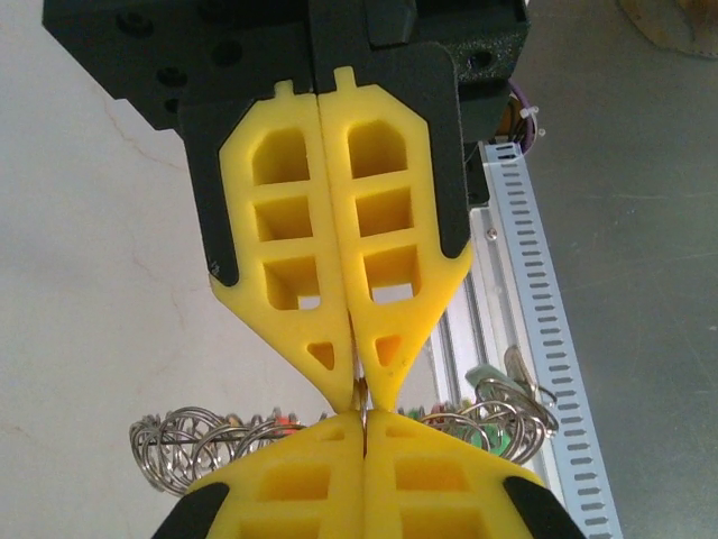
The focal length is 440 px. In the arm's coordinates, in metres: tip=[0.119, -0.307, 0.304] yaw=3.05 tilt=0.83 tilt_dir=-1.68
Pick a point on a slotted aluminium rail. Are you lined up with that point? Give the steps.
Slotted aluminium rail: pixel (527, 281)
Going straight down, the gripper lands at: (363, 441)
Offset right in the picture ≈ 0.157 m
Offset up in the picture ≈ 0.139 m
Picture right, in the arm's axes = (cos(yaw), sin(yaw)) = (cos(3.05), sin(3.05)) = (-0.996, 0.091)
Picture up, in the arm's axes = (-sin(yaw), cos(yaw)) = (-0.091, -0.996)
Move = offset right × picture right + offset up × picture up = 0.157 × (-0.996, 0.091) + 0.139 × (-0.091, -0.996) = (-0.169, -0.124) m
Target = tip + move = (0.119, -0.307) + (-0.169, -0.124) = (-0.050, -0.431) m
Length of the move = √((-0.169)² + (-0.124)²) = 0.210 m
Lined up (within 0.02 m)? 0.210 ≥ 0.02, so no
